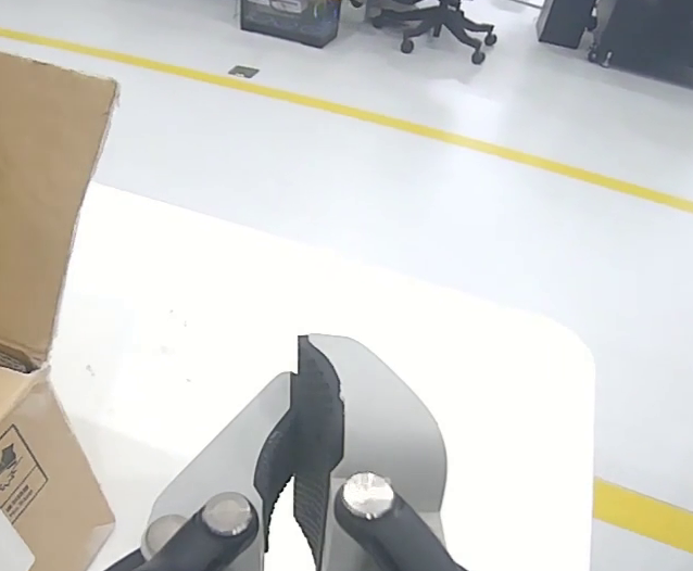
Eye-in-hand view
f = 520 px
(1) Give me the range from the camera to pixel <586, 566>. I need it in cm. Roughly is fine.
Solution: Maybe 33 centimetres.
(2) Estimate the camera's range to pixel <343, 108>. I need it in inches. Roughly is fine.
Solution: Around 91 inches.
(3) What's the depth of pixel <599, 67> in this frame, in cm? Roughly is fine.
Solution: 306 centimetres from the camera.
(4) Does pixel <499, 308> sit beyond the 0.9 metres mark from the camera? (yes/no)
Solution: no
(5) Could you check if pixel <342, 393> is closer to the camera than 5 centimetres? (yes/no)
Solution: no
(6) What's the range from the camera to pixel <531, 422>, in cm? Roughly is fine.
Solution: The depth is 42 centimetres.
